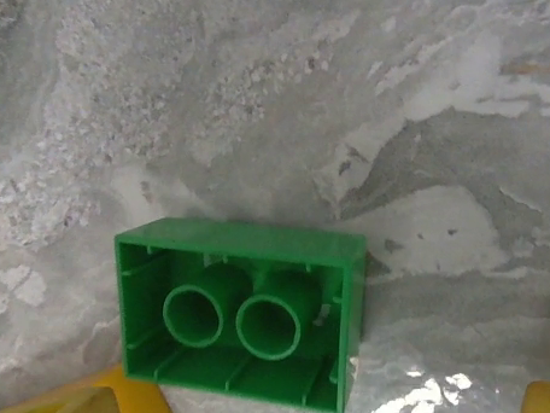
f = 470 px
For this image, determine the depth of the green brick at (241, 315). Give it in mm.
95 mm
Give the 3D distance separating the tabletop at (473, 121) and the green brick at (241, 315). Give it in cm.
6.1 cm
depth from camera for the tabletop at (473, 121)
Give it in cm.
9.2 cm
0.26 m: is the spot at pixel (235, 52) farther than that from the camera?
no
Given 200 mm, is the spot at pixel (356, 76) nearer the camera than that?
yes
